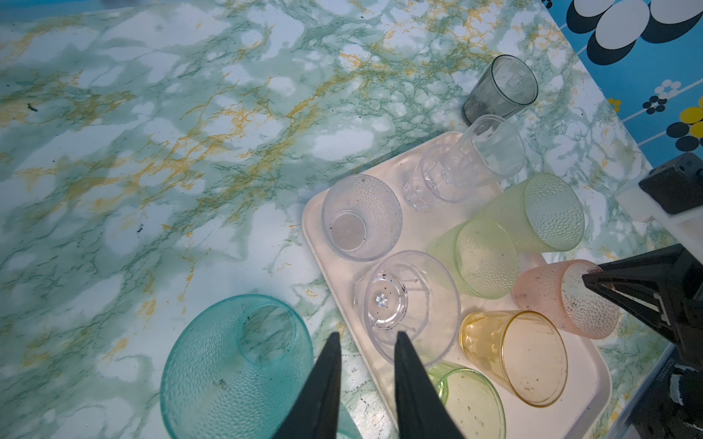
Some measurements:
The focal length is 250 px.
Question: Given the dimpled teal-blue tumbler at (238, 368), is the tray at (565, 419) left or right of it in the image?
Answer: right

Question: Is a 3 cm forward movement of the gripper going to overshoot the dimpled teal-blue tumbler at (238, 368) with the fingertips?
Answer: No

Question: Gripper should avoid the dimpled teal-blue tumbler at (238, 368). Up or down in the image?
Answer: up

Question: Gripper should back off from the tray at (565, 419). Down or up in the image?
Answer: up

